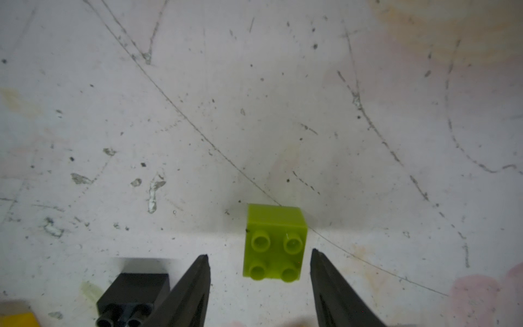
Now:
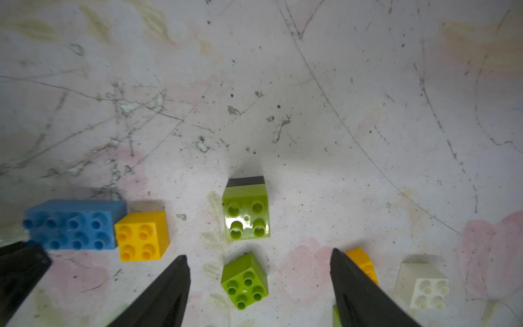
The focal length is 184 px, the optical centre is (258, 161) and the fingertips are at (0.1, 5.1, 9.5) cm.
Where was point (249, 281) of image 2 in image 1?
out of view
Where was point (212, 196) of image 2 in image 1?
[87, 287]
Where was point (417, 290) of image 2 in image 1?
out of view
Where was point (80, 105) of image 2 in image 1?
out of view
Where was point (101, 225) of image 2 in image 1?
out of view
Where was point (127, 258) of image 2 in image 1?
out of view
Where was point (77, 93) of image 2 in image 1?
out of view
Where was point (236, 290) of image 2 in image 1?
out of view
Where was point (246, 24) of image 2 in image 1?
[60, 54]
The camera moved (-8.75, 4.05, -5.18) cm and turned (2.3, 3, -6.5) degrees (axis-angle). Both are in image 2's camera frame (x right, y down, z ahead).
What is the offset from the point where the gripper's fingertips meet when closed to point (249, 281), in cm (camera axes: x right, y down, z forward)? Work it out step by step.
Same point in image 1: out of view, so can't triangulate
Estimated depth ≈ 16.0 cm
Right of the camera ≈ -0.8 cm
Down from the camera ≈ 9.7 cm
Offset = (right, down, depth) - fingertips = (-0.8, 9.7, 16.0) - (0.1, 5.1, 9.5) = (-0.9, 4.6, 6.5) cm
Between the fingers? no
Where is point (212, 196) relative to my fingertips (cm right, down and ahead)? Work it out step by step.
Same point in image 1: (87, 287)
Lens distortion: small
Without the rotation = (87, 287) rotated by (-2.3, -3, 6.5) degrees = (48, 283)
Disparity in x = 48 - 212 = -164 px
Pixels from centre = 48 - 258 = -210 px
Depth = (focal length · move right - pixels from centre · move ahead) / disparity = (184 · (-8.75) - (-210) · (-5.18)) / (-164) = (-1610 - 1087.8) / (-164) = -2697.8 / (-164) = 16.5 cm
Right of the camera ≈ -4.2 cm
Down from the camera ≈ 2.9 cm
Offset = (right, down, depth) - fingertips = (-4.2, 2.9, 16.5) - (0.1, 5.1, 9.5) = (-4.3, -2.2, 7.0) cm
Between the fingers? no
